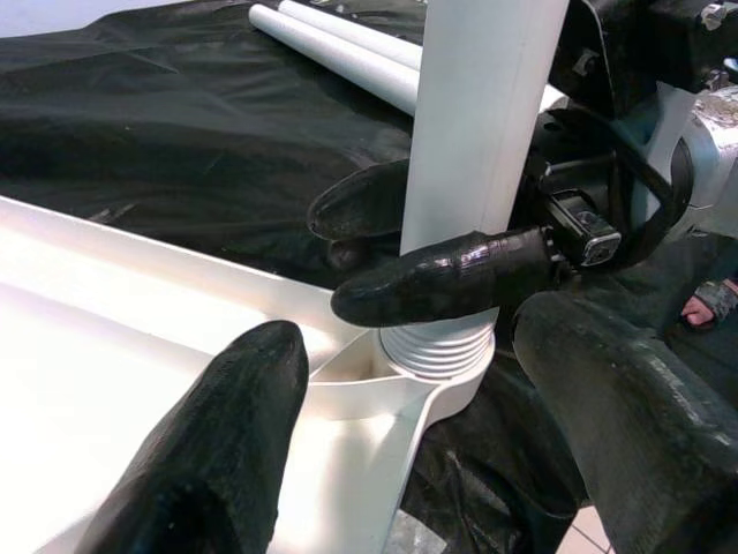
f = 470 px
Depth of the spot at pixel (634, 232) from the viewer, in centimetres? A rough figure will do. Roughly 15 centimetres.
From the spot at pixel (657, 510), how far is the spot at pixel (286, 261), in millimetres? Roughly 215 millimetres in a straight line.
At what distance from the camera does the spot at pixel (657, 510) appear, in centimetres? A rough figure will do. It's about 6 centimetres away.
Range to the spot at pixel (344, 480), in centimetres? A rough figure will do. The camera is 18 centimetres from the spot at pixel (344, 480).
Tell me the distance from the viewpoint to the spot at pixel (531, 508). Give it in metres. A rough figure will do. It's 0.18 metres away.
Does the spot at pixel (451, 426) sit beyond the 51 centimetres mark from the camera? No
